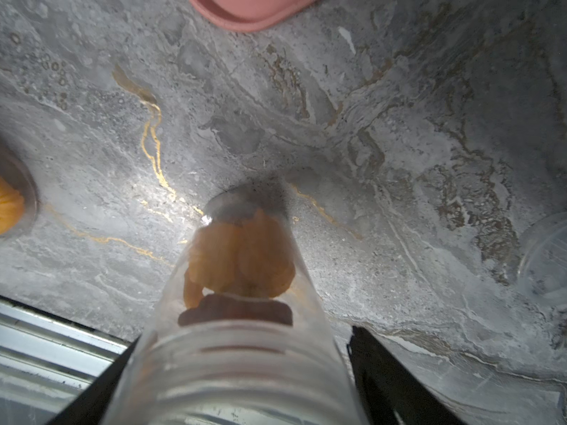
**Question:** Depth of the table at pixel (406, 129) from the viewer? A rough figure will do.
**Answer:** 15 centimetres.

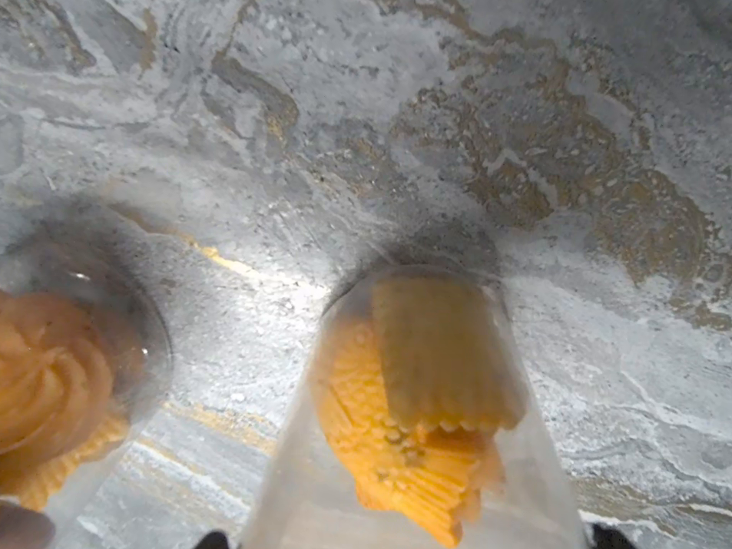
**Question:** Depth of pixel (178, 415) from the viewer? A rough figure will do.
**Answer:** 18 centimetres.

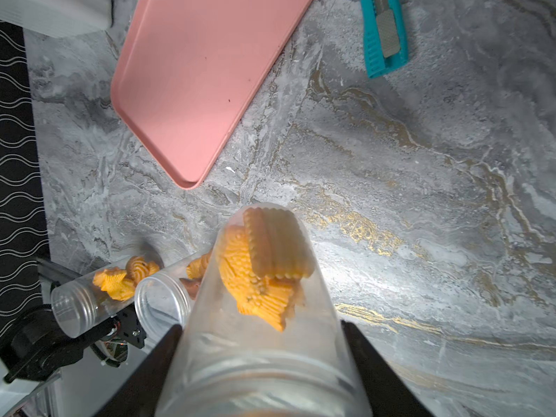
**Question:** Depth of pixel (100, 261) from the viewer? A rough figure will do.
**Answer:** 46 centimetres.

